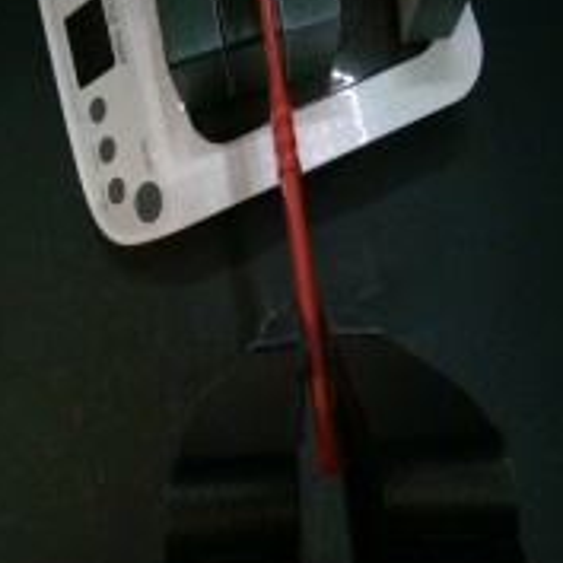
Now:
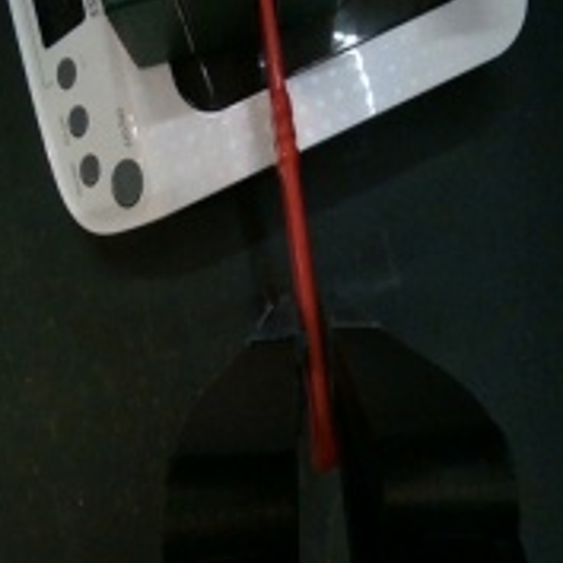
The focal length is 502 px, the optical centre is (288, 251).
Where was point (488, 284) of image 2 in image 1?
[455, 292]
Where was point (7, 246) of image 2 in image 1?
[40, 257]
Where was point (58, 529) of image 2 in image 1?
[81, 504]
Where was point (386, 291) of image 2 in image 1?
[367, 297]
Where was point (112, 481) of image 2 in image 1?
[129, 461]
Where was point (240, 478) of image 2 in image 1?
on the gripper
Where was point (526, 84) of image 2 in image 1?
[486, 123]
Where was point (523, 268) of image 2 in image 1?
[484, 279]
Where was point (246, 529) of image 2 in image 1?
on the gripper
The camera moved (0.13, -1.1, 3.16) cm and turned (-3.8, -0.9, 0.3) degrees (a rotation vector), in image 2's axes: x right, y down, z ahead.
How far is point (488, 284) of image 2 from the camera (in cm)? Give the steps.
In image 1: (455, 292)
Lens distortion: small, but non-square pixels can throw off triangulation
Depth ≈ 19.1 cm
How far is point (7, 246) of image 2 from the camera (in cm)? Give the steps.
In image 1: (40, 257)
Lens distortion: small
With the camera's turn undone = (40, 257) rotated by (3.8, 0.9, -0.3) degrees = (49, 225)
Disparity in x = 49 − 7 = 42 px
Pixels from centre = 49 − 288 = -239 px
Depth = (focal length × move right − pixels from centre × move ahead) / disparity = (502 × 0.13 − (-239) × 3.16) / 42 = (65.26 − (-755.24)) / 42 = 820.5 / 42 = 19.5 cm
